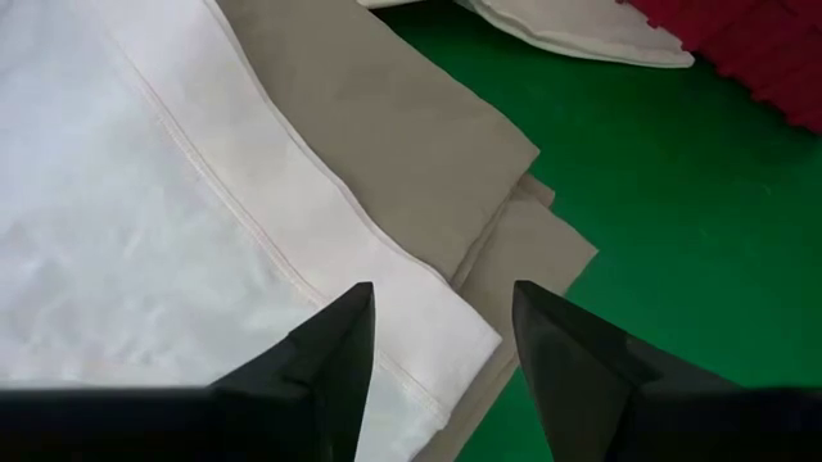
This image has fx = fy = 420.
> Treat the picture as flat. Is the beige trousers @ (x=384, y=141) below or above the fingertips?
above
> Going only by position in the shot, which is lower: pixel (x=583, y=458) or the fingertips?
pixel (x=583, y=458)
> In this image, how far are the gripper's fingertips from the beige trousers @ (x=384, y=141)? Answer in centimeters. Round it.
around 12 centimeters
